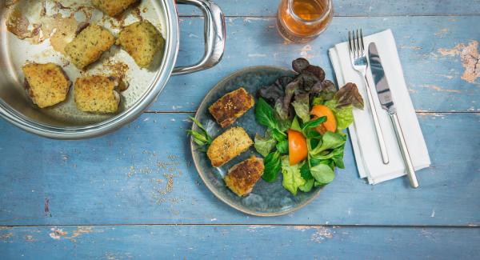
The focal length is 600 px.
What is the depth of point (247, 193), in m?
0.87
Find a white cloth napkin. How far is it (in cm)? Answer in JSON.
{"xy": [366, 121], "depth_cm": 89.9}
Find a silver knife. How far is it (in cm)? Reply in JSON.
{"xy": [390, 108], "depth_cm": 89.5}
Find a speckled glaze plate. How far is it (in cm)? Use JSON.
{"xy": [214, 177], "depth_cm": 87.5}
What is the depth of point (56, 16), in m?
0.84
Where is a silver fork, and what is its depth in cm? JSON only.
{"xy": [361, 69], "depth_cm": 89.5}
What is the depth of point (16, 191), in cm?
90.2
